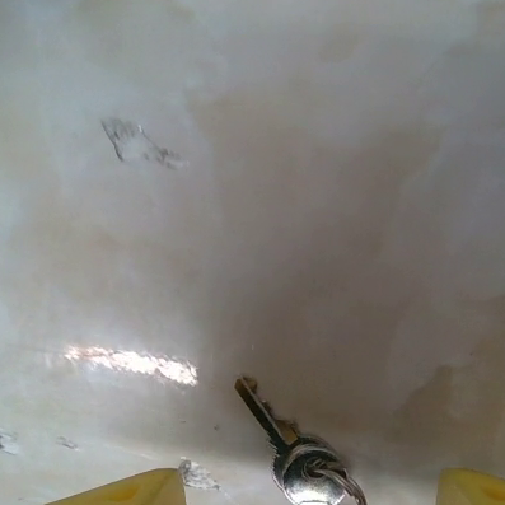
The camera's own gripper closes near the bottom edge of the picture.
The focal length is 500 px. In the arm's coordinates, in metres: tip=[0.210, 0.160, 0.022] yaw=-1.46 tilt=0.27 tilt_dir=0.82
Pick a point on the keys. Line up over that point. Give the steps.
Keys: at (305, 482)
Where the gripper would land: (320, 461)
Offset right in the picture ≈ -0.004 m
Offset up in the picture ≈ -0.006 m
Picture right, in the arm's axes = (cos(yaw), sin(yaw)) = (cos(-1.46), sin(-1.46)) = (0.111, -0.994)
Picture up, in the arm's axes = (-sin(yaw), cos(yaw)) = (0.994, 0.111)
Move = offset right × picture right + offset up × picture up = -0.004 × (0.111, -0.994) + (-0.006) × (0.994, 0.111) = (-0.006, 0.003) m
New position = tip + move = (0.210, 0.160) + (-0.006, 0.003) = (0.204, 0.163) m
Distance to move = √((-0.006)² + 0.003²) = 0.007 m
Lined up before moving (within 0.02 m)? 0.007 < 0.02, so yes
